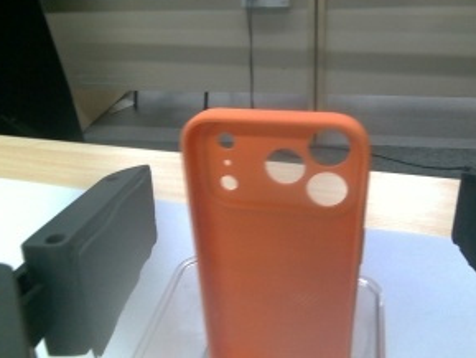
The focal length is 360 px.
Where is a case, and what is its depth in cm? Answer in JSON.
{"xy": [277, 235], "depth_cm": 16.2}
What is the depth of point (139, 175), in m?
0.090
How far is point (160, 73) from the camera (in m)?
1.485
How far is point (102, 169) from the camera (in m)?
0.412
